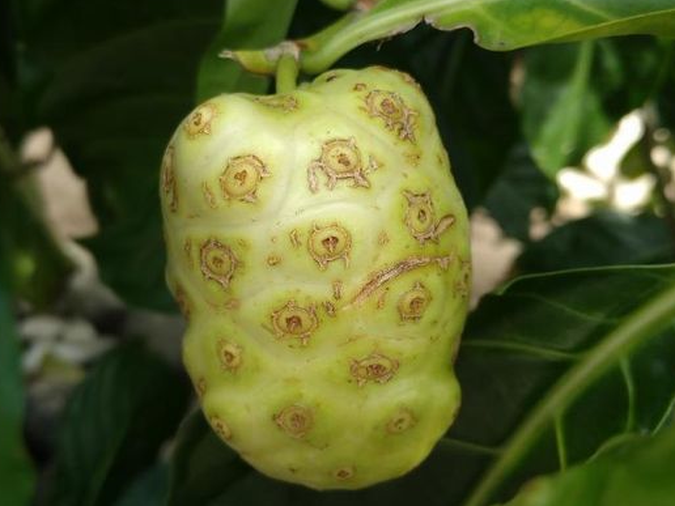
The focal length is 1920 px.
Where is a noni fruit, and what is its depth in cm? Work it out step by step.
Position in the image: (318, 276)
Opposite edges: (302, 88), (342, 484)
Span in pixels = √((342 - 302)² + (484 - 88)²) = 398 px
Physical span ≈ 8.7 cm
Distance = focal length × physical span / span in pixels = 1920 × 8.7 / 398 = 42.0 cm
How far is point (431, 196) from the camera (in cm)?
42.3
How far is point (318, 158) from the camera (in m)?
0.414
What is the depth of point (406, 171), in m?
0.421
